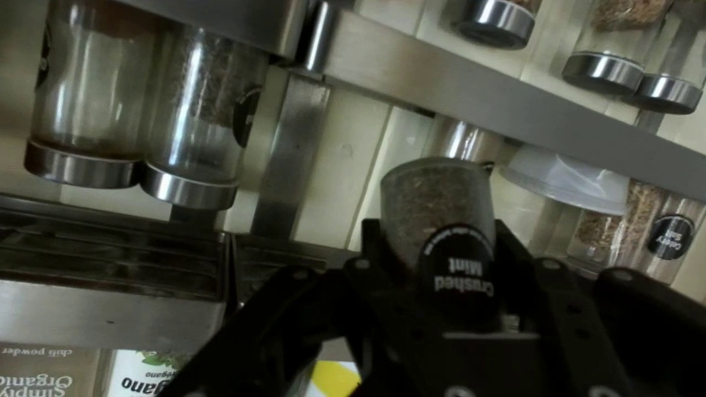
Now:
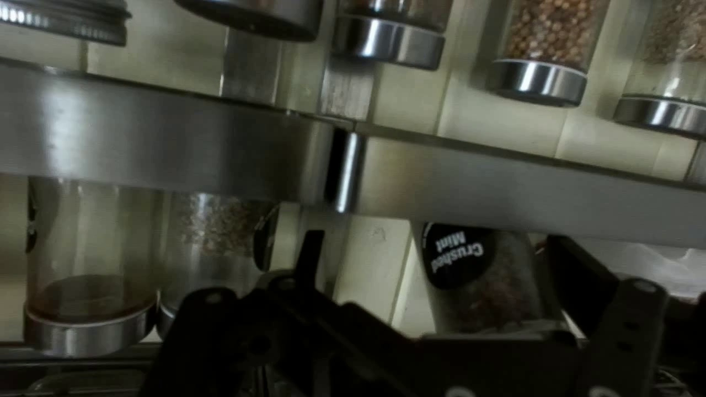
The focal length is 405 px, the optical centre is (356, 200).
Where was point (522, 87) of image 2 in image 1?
[481, 19]
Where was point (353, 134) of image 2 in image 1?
[325, 3]
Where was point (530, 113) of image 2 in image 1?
[491, 59]
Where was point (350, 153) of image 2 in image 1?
[321, 18]
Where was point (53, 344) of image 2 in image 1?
[53, 169]
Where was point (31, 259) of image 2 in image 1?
[38, 95]
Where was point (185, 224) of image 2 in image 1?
[176, 87]
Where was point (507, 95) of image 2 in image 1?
[468, 31]
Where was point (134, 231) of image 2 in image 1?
[131, 89]
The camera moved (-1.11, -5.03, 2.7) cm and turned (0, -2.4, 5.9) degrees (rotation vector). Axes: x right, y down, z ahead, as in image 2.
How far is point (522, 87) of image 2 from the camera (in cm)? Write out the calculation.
Same point in image 1: (481, 19)
Lens distortion: small
With the camera's turn undone = (481, 19) rotated by (0, 2.4, -5.9) degrees = (480, 4)
Shift in y = 4 − 87 = -83 px
Pixels from centre = 4 − 200 = -196 px
Depth = (focal length × move down − pixels from centre × move ahead) ÷ shift = (405 × (-5.03) − (-196) × 2.7) ÷ (-83) = (-2037.15 − (-529.2)) ÷ (-83) = -1507.95 ÷ (-83) = 18.2 cm
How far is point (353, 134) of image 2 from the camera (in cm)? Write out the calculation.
Same point in image 1: (325, 3)
Lens distortion: small
With the camera's turn undone = (325, 3) rotated by (0, 2.4, -5.9) degrees = (322, 7)
Shift in y = 7 − 134 = -127 px
Pixels from centre = 7 − 200 = -193 px
Depth = (focal length × move down − pixels from centre × move ahead) ÷ shift = (405 × (-5.03) − (-193) × 2.7) ÷ (-127) = (-2037.15 − (-521.1)) ÷ (-127) = -1516.05 ÷ (-127) = 11.9 cm
